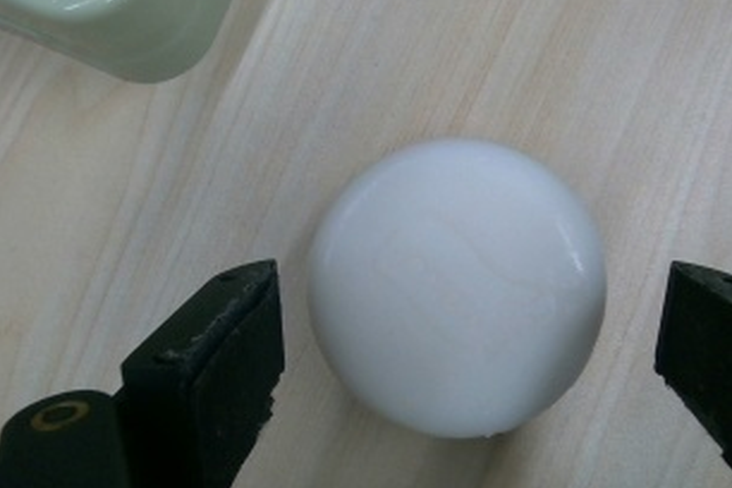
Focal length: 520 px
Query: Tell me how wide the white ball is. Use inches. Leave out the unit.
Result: 2.5
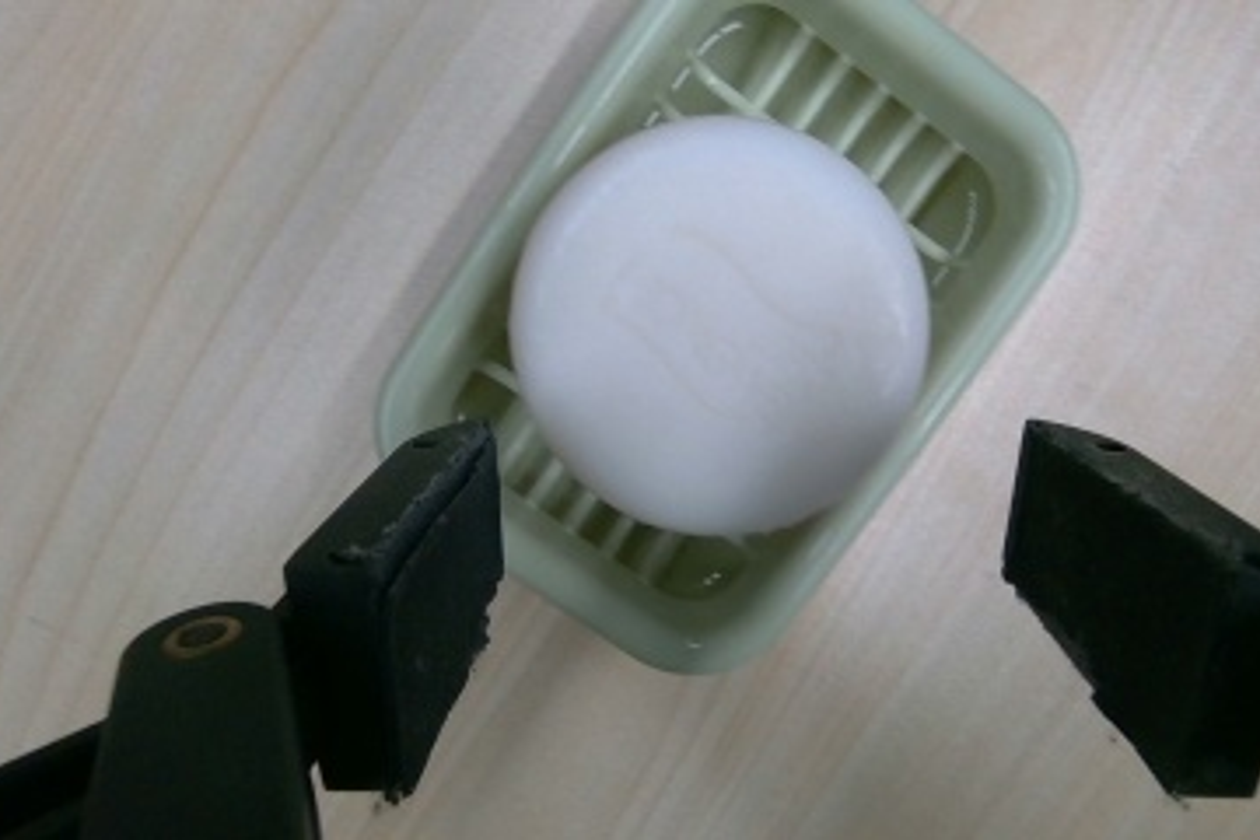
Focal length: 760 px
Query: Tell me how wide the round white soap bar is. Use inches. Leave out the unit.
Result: 2.5
